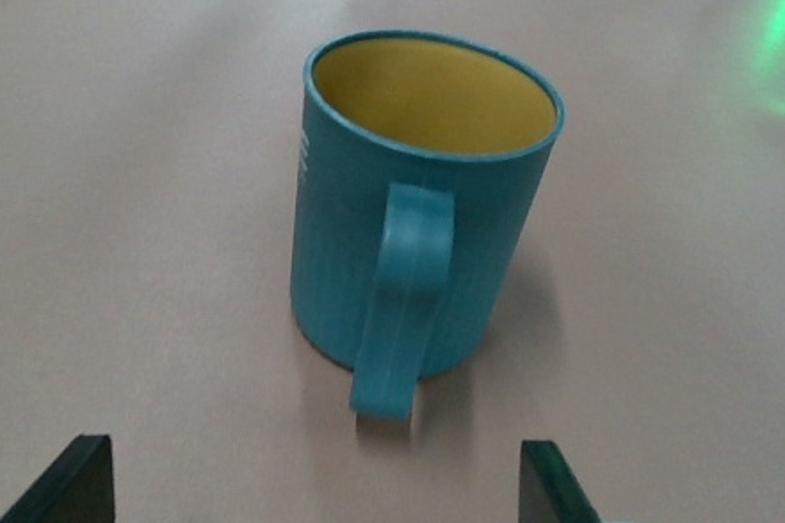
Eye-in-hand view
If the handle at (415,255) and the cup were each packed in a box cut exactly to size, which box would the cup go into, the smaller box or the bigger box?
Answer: The bigger box
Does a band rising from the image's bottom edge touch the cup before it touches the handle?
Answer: No
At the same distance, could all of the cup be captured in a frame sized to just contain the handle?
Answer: No
